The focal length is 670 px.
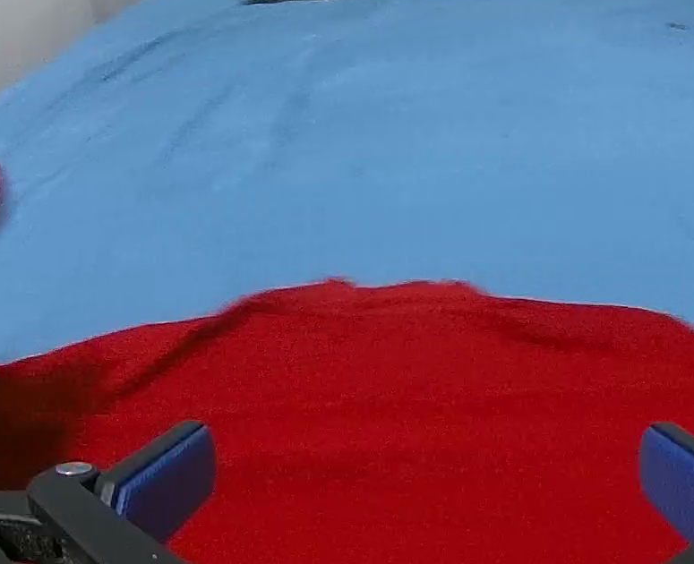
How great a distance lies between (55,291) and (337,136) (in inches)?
11.72

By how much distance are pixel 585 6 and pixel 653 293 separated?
69.0 centimetres

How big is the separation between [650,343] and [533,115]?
0.338 meters

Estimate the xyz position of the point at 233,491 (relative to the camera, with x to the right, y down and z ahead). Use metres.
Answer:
(-0.056, 0.099, 0.305)

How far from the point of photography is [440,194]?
506 millimetres

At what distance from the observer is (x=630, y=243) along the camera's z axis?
1.374ft

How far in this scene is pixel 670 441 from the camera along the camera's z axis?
0.106 metres

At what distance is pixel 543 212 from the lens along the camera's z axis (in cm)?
46.4

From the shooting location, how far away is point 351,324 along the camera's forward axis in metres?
0.391

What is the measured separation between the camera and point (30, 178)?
2.168 ft

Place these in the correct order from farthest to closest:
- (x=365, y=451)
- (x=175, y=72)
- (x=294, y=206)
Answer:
(x=175, y=72), (x=294, y=206), (x=365, y=451)

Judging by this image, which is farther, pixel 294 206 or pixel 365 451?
pixel 294 206

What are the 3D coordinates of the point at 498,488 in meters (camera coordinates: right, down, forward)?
(0.066, 0.092, 0.282)

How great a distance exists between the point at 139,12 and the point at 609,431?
3.943 feet

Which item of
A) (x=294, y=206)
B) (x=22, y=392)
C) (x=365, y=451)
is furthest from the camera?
(x=294, y=206)

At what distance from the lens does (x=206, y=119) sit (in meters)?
0.719

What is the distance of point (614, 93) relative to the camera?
0.625 meters

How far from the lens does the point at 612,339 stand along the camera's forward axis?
1.109 feet

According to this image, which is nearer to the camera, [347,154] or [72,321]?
[72,321]

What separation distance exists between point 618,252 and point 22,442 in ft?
1.276

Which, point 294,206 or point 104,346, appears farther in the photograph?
point 294,206

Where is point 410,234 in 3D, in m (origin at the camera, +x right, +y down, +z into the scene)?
(0.044, -0.034, 0.467)

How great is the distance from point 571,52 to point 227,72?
44.1 centimetres
